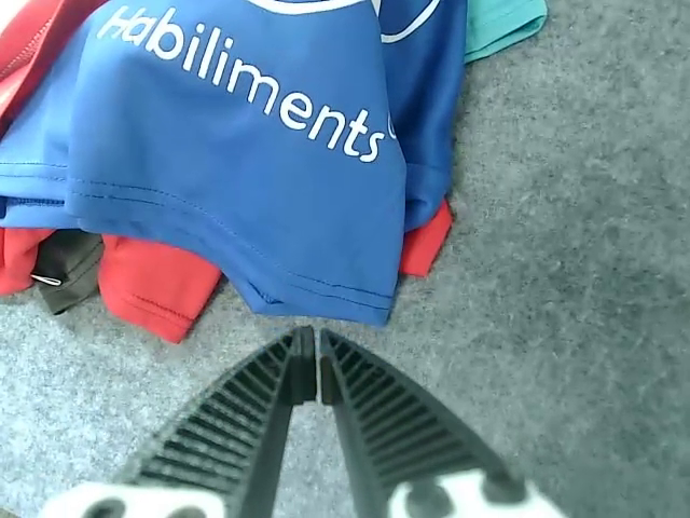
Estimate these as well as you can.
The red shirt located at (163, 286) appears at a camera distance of 259 mm.
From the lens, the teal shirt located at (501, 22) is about 270 mm away.
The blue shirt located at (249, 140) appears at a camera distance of 197 mm.
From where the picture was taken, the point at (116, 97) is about 196 mm away.
